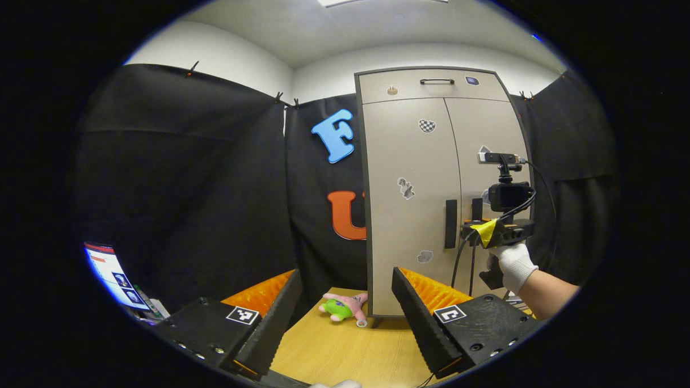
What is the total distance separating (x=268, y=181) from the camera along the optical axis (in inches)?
35.74

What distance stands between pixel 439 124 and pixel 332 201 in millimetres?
686

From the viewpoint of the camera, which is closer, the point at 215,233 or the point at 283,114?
the point at 215,233

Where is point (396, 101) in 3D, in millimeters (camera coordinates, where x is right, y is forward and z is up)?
(148, 447, 303)

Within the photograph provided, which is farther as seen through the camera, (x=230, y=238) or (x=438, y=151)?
(x=230, y=238)

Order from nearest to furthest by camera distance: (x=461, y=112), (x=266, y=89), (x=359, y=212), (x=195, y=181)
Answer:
(x=461, y=112), (x=195, y=181), (x=359, y=212), (x=266, y=89)

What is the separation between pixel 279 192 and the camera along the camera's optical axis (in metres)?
0.97

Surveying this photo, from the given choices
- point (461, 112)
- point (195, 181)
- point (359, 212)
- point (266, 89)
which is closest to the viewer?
point (461, 112)

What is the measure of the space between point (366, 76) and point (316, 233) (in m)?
0.89

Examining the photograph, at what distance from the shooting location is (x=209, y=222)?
62.4cm

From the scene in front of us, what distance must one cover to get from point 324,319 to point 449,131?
96.1 cm

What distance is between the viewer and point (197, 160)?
57.9 cm

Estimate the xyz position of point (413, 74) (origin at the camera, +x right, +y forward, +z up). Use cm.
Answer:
(21.5, 42.4, 43.1)

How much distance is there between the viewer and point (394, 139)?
45.7 centimetres

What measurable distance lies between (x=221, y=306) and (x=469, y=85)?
71.8 centimetres

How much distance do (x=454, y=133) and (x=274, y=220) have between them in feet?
3.03

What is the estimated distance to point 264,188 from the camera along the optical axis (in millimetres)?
882

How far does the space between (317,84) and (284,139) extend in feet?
2.75

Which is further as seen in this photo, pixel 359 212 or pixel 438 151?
pixel 359 212

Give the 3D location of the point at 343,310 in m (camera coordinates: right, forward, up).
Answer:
(-0.012, 0.633, -0.570)

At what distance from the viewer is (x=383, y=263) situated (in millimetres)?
486

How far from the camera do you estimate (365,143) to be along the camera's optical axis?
479 millimetres

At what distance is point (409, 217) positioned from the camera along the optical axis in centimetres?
45.8
